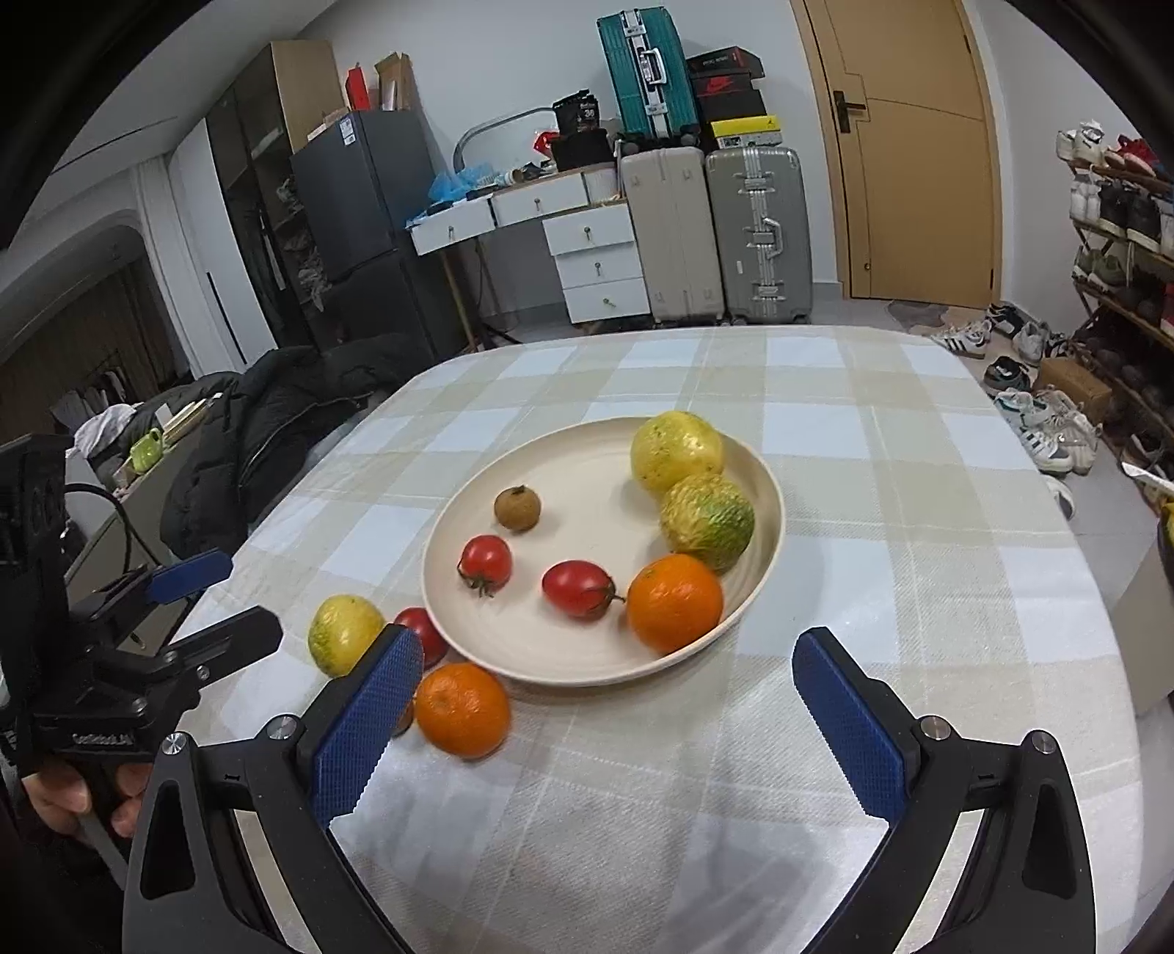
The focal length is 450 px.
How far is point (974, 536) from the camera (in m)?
0.20
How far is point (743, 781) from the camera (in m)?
0.15
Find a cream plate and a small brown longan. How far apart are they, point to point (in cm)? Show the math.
Cream plate: pixel (610, 654), depth ≈ 20.1 cm
Small brown longan: pixel (518, 508), depth ≈ 26.9 cm
Offset across the image ≈ 8.7 cm
Depth offset = 26.9 − 20.1 = 6.8 cm
Straight-line distance = √(offset across the image² + depth offset²) = √(8.7² + 6.8²) = 11.0 cm
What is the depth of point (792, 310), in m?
1.56
